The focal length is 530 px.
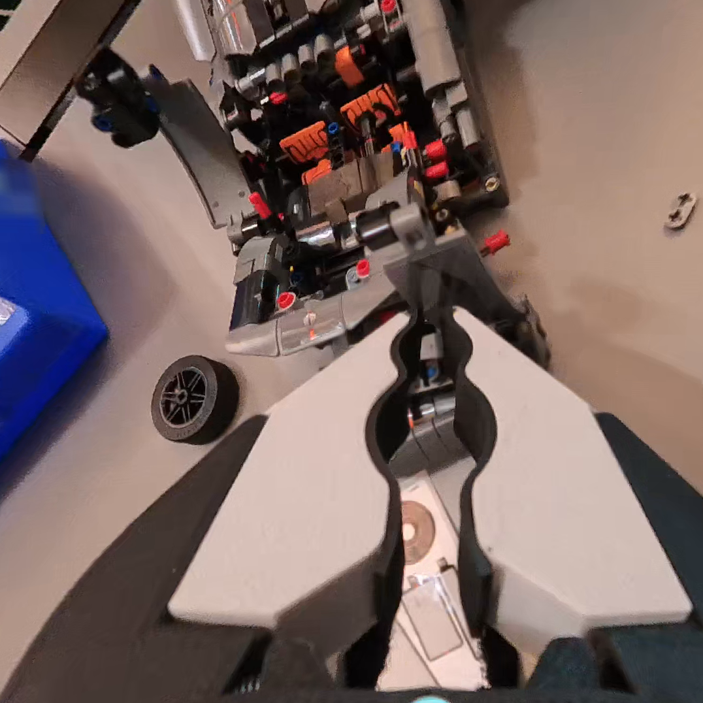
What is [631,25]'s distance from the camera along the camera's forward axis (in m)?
0.215

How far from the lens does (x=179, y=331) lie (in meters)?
0.305

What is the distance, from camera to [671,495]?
71 mm

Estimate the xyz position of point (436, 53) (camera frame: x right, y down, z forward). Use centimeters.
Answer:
(3.4, -11.2, 20.1)

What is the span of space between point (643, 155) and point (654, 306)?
6.4cm

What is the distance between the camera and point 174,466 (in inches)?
10.95

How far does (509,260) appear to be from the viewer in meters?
0.214

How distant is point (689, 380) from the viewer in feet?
0.540

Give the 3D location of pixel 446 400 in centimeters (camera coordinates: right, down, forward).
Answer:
(3.6, 1.8, 18.6)

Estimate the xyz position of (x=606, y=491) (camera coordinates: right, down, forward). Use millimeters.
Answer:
(39, 21, 74)

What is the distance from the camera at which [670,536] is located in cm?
6.5

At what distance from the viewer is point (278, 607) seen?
0.065m

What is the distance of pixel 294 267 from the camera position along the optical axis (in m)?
0.213

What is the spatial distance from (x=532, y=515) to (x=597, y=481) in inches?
0.51
